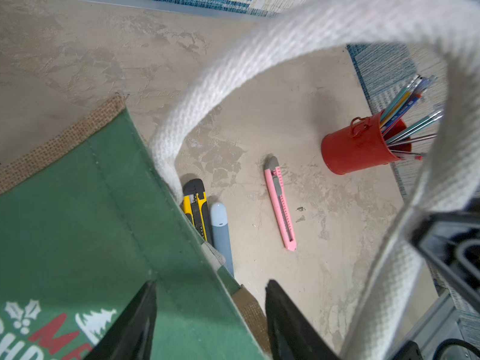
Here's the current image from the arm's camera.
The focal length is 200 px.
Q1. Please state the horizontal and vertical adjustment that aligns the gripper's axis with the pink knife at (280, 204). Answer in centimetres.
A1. Right: 12.5cm / down: 12.4cm

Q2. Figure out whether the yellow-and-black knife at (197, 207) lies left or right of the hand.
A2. Left

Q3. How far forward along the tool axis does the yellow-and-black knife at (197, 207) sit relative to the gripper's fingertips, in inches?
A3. 7.4in

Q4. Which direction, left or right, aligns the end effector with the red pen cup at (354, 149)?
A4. Right

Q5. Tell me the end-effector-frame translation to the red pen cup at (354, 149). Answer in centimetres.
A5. Right: 28.2cm / down: 4.9cm / forward: 31.2cm

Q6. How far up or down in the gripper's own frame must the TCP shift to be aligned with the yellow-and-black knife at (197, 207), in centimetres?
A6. Down: 8.9cm

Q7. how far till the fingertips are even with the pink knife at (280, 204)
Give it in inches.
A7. 9.6in

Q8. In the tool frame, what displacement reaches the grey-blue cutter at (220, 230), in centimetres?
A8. Right: 1.3cm / down: 11.9cm / forward: 17.3cm

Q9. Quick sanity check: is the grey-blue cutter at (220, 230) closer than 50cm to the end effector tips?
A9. Yes

